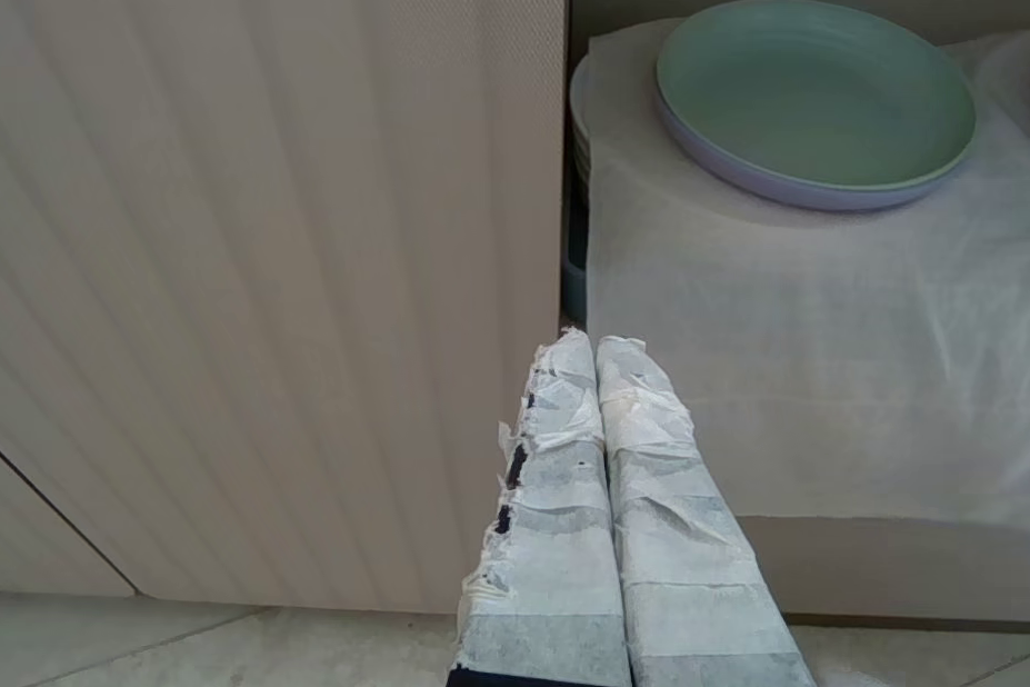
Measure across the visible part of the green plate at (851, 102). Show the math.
Real size ~ 19.6 cm
Opposite edges: (662, 49), (972, 136)
Size in the image = sqrt((972 - 662)**2 + (136 - 49)**2) = 322 px
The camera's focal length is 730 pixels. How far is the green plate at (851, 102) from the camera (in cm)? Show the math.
Distance = focal length * real size / size in the image = 730 * 19.6 / 322 = 44.4 cm
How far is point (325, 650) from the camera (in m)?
0.736
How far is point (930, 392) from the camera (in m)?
0.430
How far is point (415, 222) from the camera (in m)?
0.338
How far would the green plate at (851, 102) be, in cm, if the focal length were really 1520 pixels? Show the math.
Distance = focal length * real size / size in the image = 1520 * 19.6 / 322 = 92.5 cm
